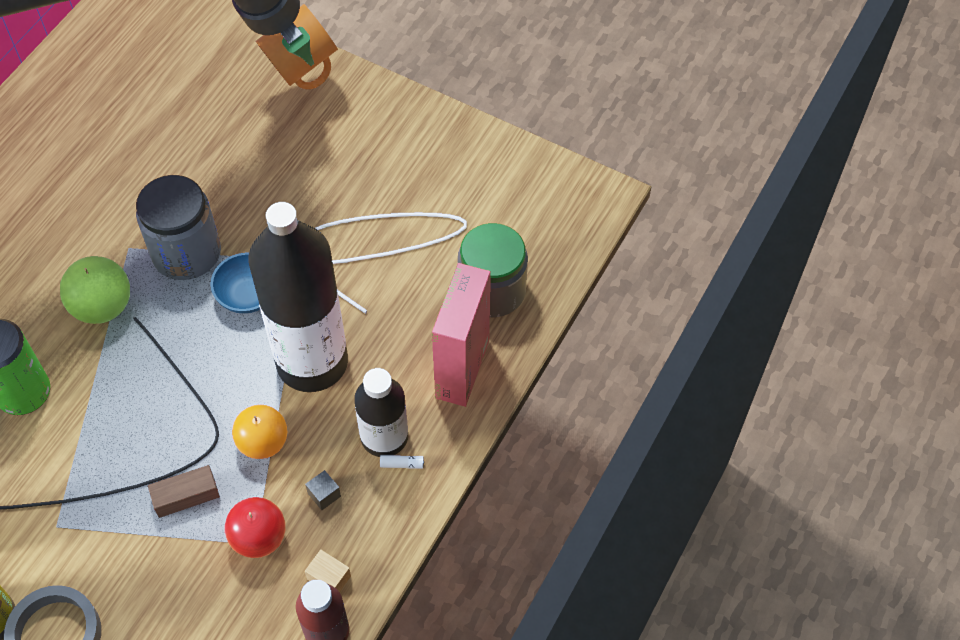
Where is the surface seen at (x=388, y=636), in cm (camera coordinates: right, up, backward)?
(-14.5, -50.0, -217.4)

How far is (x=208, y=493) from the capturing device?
155.8 centimetres

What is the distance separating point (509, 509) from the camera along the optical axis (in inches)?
89.88

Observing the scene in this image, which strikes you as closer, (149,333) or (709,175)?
(149,333)

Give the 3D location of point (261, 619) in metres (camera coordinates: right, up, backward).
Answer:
(-0.239, -0.328, -1.507)

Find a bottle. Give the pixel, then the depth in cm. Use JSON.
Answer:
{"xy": [299, 301], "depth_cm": 146.5}

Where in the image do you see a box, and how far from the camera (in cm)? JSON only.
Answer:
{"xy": [461, 334], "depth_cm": 150.3}

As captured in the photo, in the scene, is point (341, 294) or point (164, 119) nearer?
point (341, 294)

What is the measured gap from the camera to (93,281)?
163.5 centimetres

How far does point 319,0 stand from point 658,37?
702 millimetres

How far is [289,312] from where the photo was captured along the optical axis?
148.2 centimetres

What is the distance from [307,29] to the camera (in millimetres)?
1759

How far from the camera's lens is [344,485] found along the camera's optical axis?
5.207 feet

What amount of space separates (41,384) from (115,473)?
0.139 m

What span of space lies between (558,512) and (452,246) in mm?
690

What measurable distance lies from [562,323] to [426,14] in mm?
1313

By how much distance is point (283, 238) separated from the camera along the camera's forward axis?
1.409 metres

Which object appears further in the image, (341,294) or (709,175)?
(709,175)

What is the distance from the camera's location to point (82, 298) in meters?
1.633
